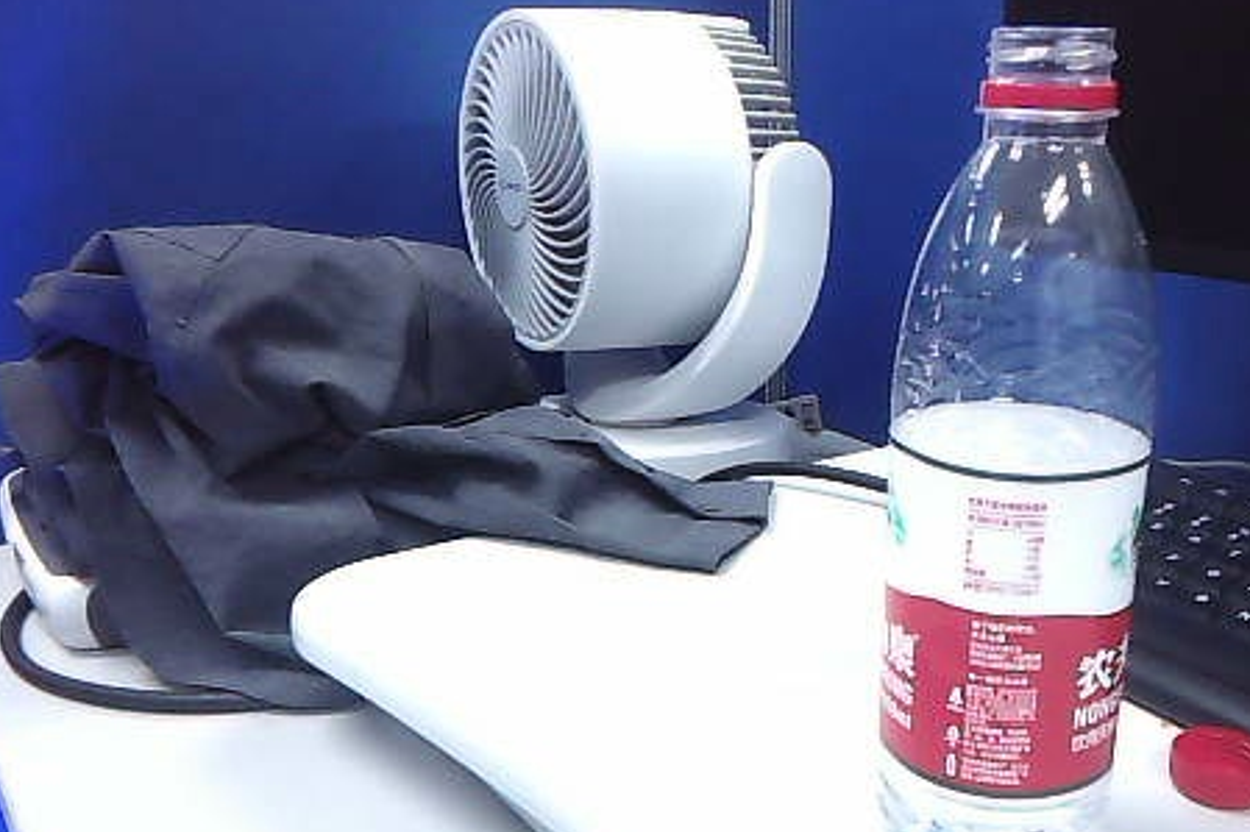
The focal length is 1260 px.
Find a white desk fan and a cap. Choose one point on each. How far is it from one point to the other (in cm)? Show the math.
White desk fan: at (625, 215), depth ≈ 68.3 cm
Cap: at (1223, 769), depth ≈ 39.6 cm
Gap in the image plane ≈ 33.0 cm
Depth gap = 68.3 - 39.6 = 28.7 cm
Straight-line distance = sqrt(gap in the image plane^2 + depth gap^2) = sqrt(33.0^2 + 28.7^2) = 43.7 cm
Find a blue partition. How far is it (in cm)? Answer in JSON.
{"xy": [221, 18], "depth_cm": 73.3}
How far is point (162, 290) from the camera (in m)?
0.567
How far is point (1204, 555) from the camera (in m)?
0.520
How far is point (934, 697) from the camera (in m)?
0.333
